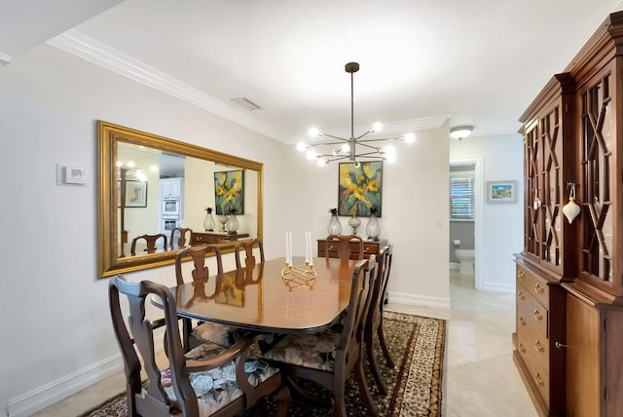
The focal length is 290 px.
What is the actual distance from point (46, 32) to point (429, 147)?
3.82 m

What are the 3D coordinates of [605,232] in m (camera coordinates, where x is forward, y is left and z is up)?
(1.41, -1.44, -0.12)

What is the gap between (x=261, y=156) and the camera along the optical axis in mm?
4219

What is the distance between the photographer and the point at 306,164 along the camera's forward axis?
4684 millimetres

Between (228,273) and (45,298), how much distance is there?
47.0 inches

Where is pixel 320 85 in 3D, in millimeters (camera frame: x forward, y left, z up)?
(2834, -91, 1212)

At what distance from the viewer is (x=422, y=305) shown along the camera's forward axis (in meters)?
3.88

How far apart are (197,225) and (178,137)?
3.18 feet

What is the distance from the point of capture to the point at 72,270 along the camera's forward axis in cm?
205

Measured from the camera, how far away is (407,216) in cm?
402

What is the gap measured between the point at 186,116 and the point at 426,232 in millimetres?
3268

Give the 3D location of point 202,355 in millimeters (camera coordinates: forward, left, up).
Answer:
(1609, 606, -819)

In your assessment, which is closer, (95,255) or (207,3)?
(207,3)

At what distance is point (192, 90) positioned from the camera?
2932mm

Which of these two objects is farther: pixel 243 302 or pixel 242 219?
pixel 242 219

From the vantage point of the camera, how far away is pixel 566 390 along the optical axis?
169 cm

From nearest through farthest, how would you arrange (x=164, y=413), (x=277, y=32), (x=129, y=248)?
(x=164, y=413) → (x=277, y=32) → (x=129, y=248)

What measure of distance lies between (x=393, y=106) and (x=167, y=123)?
8.11ft

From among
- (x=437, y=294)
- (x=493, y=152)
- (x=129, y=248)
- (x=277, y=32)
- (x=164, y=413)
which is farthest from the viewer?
(x=493, y=152)

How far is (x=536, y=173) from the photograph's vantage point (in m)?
2.16

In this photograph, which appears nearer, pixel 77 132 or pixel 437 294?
pixel 77 132

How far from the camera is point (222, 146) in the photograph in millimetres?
3484

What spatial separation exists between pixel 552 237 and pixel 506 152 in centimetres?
328
